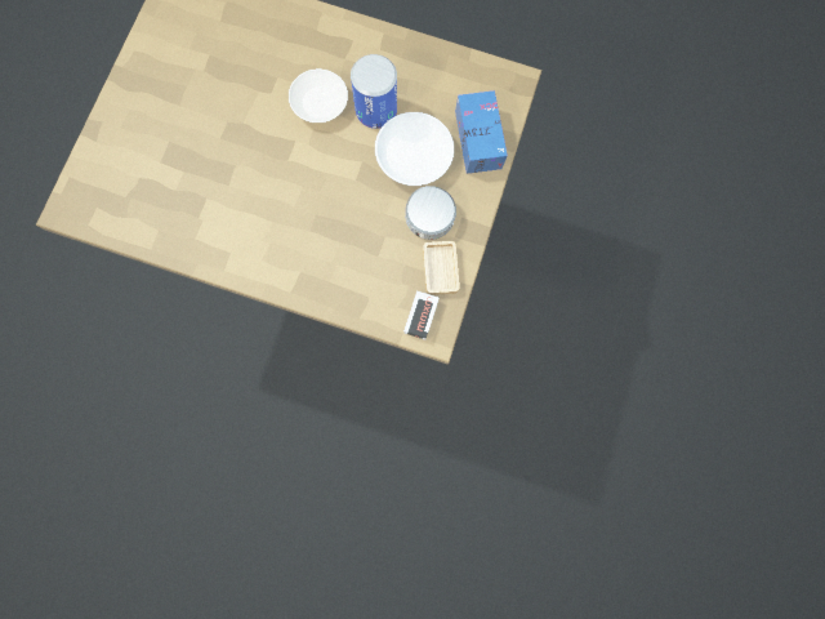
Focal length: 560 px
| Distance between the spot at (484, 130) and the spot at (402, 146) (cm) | 14.3 cm |
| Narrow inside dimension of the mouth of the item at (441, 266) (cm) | 4.4 cm |
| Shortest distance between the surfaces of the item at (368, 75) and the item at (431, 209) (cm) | 13.9 cm |
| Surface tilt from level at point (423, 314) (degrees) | 0 degrees |
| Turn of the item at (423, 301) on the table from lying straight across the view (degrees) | 72 degrees |
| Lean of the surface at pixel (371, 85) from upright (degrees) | 88 degrees |
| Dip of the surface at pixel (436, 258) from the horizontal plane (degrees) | 0 degrees |
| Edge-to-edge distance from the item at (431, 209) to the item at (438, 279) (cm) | 0.9 cm |
